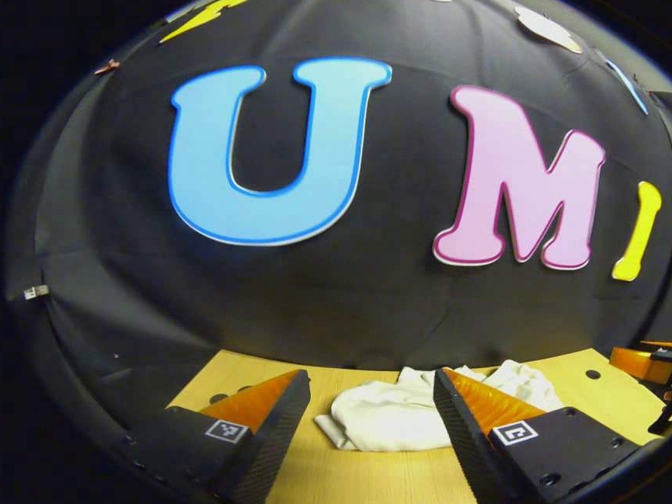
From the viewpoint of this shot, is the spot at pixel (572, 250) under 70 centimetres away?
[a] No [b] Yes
[b]

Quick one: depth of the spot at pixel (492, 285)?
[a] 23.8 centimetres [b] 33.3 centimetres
[b]

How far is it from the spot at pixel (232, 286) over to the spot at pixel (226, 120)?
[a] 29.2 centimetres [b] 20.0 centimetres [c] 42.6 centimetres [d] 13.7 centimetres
[a]

